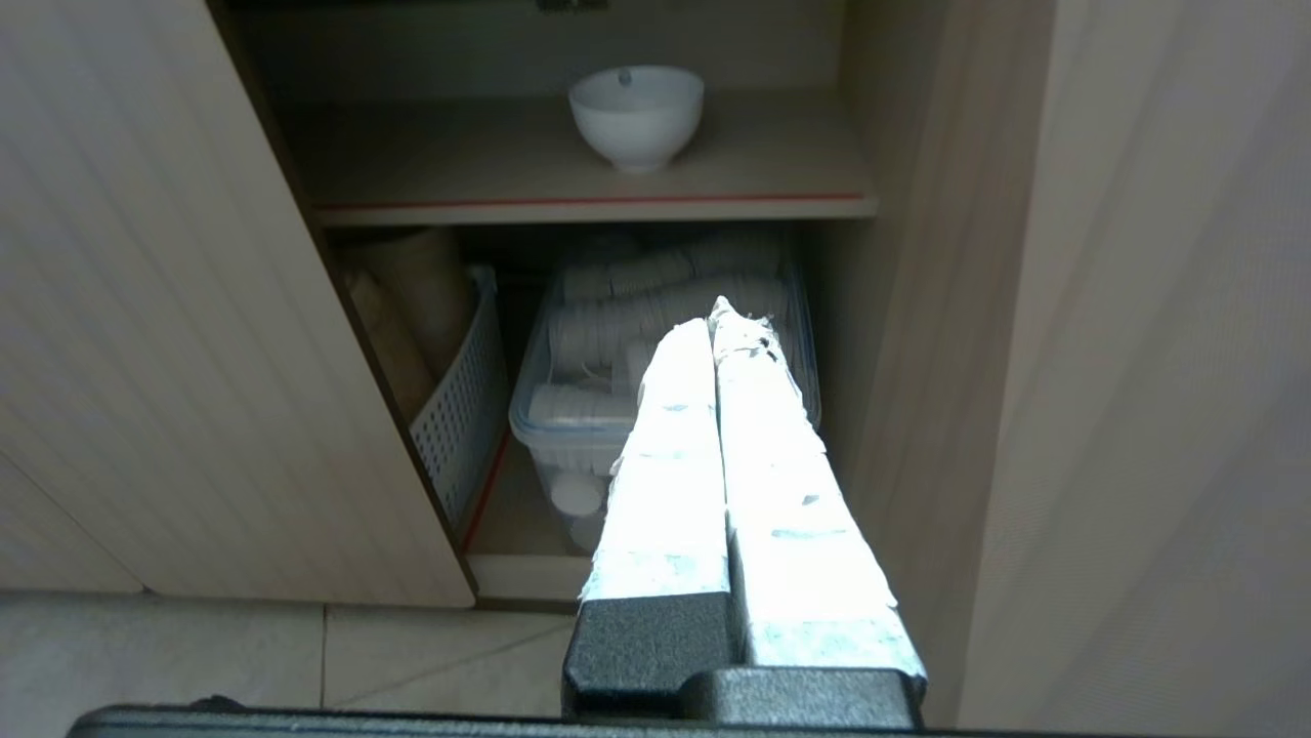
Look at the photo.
Measure the width of the small white round ceramic bowl at <626, 119> from the image. (Unit: centimeters)
10.3
Give me the range from the camera to the white perforated basket at <462, 416>. (Unit: centimeters)
78.6
I want the one farther from the camera, the small white round ceramic bowl at <626, 119> or the red strip at <484, 495>.
red strip
